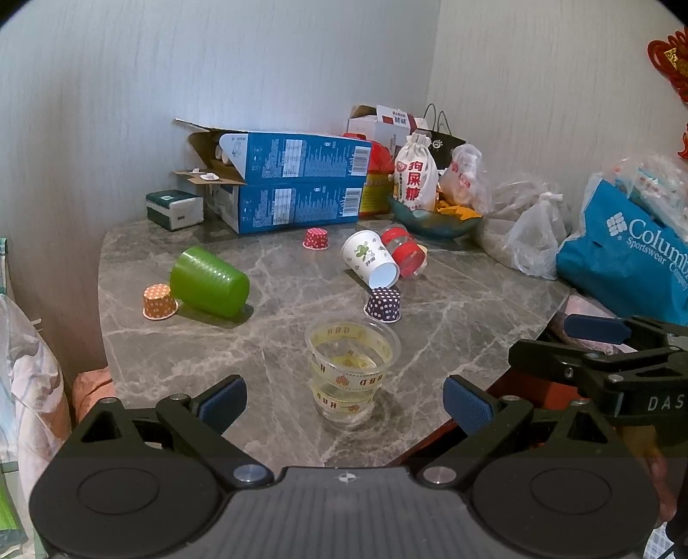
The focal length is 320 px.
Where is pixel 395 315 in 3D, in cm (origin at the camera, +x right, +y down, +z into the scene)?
(6.7, 1.2, 40.5)

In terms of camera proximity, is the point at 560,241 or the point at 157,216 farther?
the point at 560,241

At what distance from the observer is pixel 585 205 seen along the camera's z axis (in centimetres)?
61.3

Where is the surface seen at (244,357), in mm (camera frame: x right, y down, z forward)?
(-101, 53, 314)

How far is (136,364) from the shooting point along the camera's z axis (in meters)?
0.275

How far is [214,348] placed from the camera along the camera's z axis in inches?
12.50

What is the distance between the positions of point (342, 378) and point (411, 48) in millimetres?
1203

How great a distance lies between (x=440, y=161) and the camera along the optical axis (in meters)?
0.978

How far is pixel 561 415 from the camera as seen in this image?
81mm

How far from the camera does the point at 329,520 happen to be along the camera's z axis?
1.83 inches

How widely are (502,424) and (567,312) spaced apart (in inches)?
27.06

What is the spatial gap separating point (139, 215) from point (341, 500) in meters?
0.807

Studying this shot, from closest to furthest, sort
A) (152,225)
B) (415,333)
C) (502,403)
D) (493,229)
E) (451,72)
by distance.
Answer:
(502,403), (415,333), (152,225), (493,229), (451,72)

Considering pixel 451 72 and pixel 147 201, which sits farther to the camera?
pixel 451 72

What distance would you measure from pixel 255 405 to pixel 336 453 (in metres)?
0.082

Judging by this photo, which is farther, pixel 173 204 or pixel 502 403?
pixel 173 204

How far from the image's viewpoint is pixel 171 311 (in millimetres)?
353

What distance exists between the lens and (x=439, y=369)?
33.7 centimetres

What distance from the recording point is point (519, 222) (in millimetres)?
654

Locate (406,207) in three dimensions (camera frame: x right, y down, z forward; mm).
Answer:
(141, -219, 679)

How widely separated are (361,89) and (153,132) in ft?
2.114

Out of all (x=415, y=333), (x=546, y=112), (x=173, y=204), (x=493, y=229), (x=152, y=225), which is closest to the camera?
(x=415, y=333)

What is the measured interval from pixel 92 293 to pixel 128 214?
22.1 cm
